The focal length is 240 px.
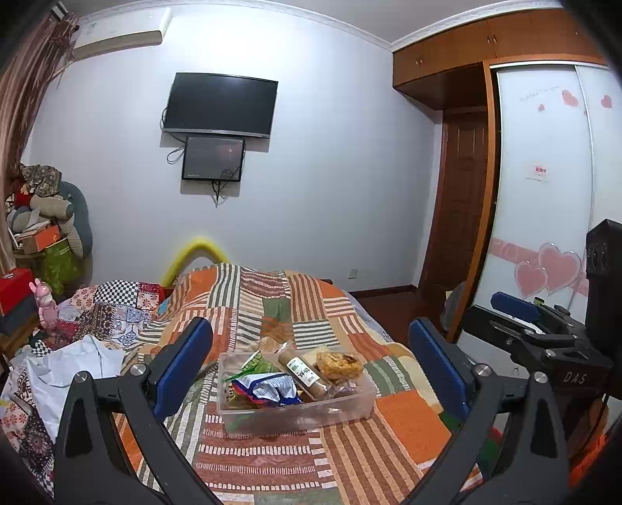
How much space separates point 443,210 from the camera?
207.9 centimetres

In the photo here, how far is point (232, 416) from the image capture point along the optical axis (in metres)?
0.268

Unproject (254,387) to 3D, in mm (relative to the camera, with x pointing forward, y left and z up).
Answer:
(291, 81, -191)

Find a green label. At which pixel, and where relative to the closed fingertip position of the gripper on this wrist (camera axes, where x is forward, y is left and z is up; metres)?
[303, 373], offset (0.228, 0.013, -0.167)

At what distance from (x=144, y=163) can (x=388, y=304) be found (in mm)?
2334

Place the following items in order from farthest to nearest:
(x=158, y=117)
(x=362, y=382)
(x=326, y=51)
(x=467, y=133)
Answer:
1. (x=467, y=133)
2. (x=326, y=51)
3. (x=158, y=117)
4. (x=362, y=382)

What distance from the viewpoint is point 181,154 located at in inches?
51.60

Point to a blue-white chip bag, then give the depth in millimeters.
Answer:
(264, 390), 295 millimeters

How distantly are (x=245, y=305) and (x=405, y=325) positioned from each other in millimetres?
1550

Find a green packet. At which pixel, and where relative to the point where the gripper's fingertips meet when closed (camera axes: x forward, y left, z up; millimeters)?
[255, 363], offset (269, 105, -174)

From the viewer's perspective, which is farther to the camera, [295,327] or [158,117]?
[158,117]

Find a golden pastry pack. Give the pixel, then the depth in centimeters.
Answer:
(338, 363), 37.2 centimeters

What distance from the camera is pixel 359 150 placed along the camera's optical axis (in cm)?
179.8

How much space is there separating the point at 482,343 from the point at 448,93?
2017 millimetres

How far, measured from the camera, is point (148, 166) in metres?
1.237

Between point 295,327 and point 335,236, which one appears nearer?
point 295,327

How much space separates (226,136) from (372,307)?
182.8 cm

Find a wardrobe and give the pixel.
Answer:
(544,194)

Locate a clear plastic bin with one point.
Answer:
(342, 414)

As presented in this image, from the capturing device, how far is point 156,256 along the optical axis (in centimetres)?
141.9

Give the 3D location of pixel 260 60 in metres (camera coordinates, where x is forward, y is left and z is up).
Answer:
(1.288, 0.372, 1.382)

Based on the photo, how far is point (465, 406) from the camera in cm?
5.9

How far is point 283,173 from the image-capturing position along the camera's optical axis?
1.628 meters
